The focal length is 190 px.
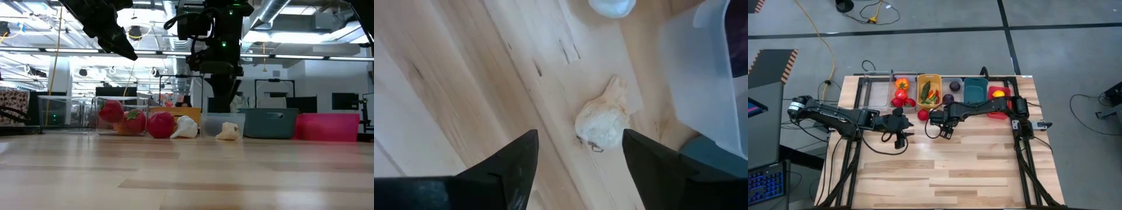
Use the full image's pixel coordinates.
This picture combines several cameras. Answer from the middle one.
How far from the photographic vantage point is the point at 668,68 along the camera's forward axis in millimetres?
179

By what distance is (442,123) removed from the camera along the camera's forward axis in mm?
154

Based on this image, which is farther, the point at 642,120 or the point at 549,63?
the point at 642,120

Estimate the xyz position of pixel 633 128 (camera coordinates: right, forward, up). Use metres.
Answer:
(0.071, 0.193, -0.022)

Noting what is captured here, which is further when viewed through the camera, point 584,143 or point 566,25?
point 584,143

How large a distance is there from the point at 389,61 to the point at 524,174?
5.49 inches

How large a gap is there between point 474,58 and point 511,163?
0.113 metres

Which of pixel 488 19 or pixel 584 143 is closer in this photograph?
pixel 488 19

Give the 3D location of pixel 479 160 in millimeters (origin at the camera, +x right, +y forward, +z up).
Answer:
(-75, 168, -48)

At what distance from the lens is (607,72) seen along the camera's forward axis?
17.3cm

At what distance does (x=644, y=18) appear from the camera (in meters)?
0.168

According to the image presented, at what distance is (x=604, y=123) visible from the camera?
142 millimetres

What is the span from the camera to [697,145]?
0.194 metres

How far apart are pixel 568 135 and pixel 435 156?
4.59 inches

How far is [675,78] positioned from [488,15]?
170 millimetres

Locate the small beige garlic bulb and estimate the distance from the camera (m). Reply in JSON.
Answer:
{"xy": [602, 123], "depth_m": 0.143}

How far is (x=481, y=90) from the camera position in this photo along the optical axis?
154 millimetres

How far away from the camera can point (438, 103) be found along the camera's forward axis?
0.150 meters
